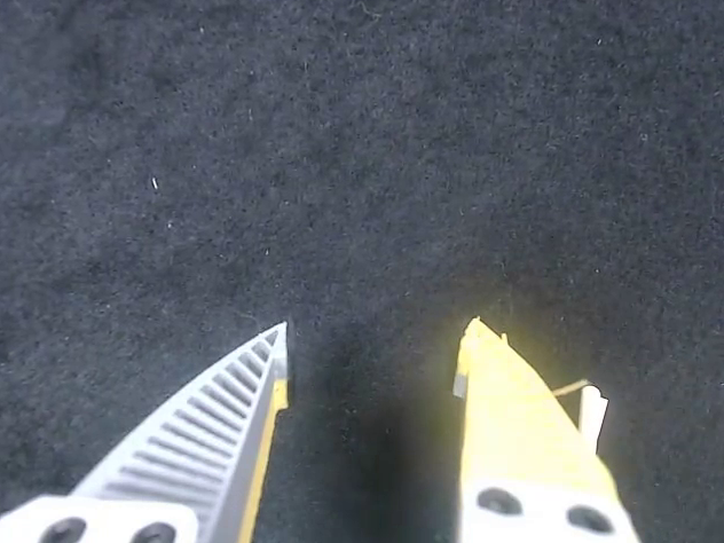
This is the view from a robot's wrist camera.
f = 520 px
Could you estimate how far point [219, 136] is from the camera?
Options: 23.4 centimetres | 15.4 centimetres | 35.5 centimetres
15.4 centimetres
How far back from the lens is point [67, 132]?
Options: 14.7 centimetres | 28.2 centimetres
14.7 centimetres
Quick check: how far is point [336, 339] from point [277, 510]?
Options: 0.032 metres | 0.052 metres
0.052 metres
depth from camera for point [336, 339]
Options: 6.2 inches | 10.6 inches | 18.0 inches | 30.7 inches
6.2 inches
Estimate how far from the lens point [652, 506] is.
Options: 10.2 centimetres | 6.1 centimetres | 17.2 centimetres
17.2 centimetres
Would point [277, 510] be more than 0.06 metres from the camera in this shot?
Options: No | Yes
Yes
